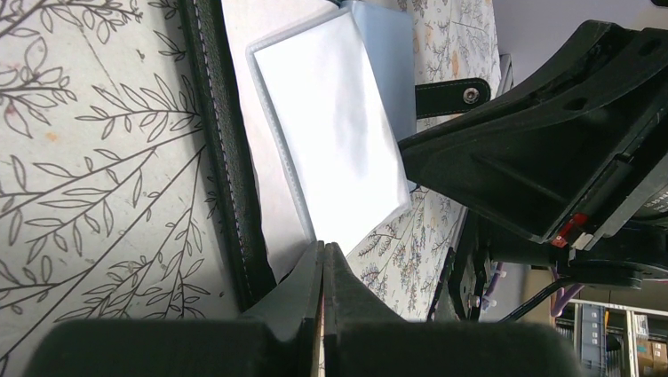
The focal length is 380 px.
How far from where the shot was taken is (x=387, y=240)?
215 mm

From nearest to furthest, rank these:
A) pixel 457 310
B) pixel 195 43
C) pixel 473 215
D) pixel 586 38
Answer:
pixel 195 43, pixel 586 38, pixel 457 310, pixel 473 215

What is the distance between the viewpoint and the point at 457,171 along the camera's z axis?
18.3 cm

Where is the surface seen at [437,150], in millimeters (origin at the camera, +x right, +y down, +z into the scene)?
(48, -18, 179)

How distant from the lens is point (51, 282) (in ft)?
0.254

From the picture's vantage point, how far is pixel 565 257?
0.316 meters

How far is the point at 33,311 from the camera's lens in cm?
7.5

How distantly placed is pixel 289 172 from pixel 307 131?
18mm

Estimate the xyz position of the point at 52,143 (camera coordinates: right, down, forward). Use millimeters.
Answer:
(-59, -9, 78)

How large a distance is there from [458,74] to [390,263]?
205 mm

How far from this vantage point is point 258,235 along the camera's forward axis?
0.124m

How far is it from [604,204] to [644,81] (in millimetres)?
56

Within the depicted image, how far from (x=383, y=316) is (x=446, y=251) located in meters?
0.246

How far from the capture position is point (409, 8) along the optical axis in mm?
245

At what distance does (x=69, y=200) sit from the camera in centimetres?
8.1

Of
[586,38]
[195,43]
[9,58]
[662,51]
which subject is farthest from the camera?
[586,38]

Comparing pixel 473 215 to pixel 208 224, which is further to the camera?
pixel 473 215

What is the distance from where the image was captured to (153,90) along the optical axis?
97 millimetres

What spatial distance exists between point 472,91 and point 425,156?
0.076 metres

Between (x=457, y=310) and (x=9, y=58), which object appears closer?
(x=9, y=58)

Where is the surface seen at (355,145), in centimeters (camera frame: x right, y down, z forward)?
(0.9, -1.9, 16.5)

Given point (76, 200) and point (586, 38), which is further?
point (586, 38)

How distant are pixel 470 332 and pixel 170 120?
0.094 metres
